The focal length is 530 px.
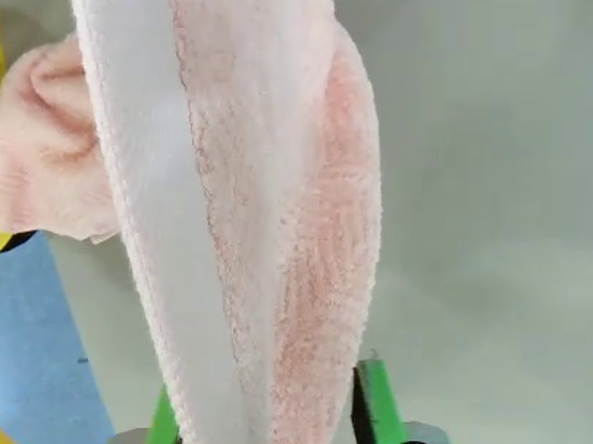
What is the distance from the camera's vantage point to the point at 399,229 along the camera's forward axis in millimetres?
483

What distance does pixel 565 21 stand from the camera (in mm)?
412

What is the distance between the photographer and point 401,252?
48.9 centimetres

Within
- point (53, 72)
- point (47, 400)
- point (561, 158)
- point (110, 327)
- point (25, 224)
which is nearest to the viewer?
point (53, 72)

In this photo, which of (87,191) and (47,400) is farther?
(47,400)

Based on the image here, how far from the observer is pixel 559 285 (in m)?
0.47

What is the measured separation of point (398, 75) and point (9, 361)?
5.820 feet

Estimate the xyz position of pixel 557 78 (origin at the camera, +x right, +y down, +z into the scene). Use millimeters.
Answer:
(233, -130, 428)

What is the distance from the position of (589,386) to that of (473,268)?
20.0cm

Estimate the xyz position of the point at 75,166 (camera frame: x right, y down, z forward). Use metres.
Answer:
(-0.185, -0.048, 0.419)

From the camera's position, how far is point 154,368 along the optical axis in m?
0.56

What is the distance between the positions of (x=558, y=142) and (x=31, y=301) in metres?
1.62

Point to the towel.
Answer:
(238, 180)

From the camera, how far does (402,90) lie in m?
0.45

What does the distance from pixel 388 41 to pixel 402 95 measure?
4.9cm

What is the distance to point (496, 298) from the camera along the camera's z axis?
48.7cm

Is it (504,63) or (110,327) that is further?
(110,327)

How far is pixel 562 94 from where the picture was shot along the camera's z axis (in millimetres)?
430
